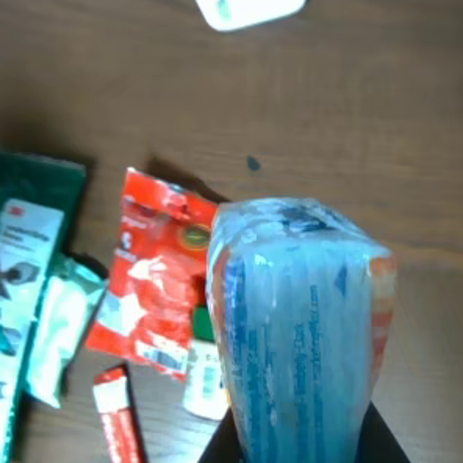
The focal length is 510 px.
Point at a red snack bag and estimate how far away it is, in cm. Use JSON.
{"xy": [139, 330], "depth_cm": 42.3}
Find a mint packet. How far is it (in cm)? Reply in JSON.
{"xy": [17, 188], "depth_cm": 45.8}
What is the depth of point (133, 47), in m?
0.468
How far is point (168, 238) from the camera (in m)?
0.418
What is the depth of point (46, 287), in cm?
44.2
